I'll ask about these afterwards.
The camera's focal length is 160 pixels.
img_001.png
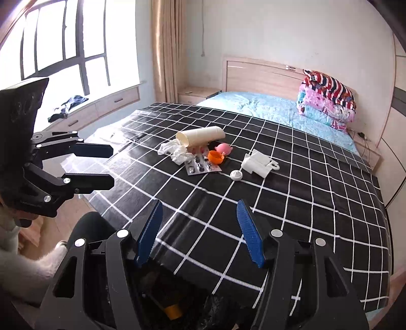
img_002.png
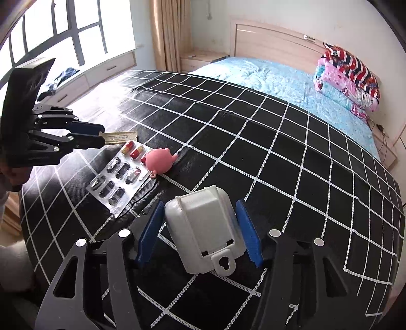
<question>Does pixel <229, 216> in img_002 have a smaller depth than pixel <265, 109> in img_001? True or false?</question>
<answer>True</answer>
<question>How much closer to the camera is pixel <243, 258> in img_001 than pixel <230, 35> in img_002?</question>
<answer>119.7 centimeters</answer>
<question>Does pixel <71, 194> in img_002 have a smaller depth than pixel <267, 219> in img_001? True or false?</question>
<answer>True</answer>
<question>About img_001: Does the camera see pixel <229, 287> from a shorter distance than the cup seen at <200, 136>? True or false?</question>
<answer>True</answer>
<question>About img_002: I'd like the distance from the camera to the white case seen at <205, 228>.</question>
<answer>10.2 centimeters</answer>
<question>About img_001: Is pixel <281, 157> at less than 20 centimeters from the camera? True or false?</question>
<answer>False</answer>
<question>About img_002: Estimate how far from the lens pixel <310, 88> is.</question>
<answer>95.0 centimeters</answer>
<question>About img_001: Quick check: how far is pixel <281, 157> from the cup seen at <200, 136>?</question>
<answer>18.3 centimeters</answer>
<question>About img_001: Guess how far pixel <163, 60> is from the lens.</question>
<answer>148.7 centimeters</answer>
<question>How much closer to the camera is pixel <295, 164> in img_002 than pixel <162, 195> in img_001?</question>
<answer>6.1 centimeters</answer>
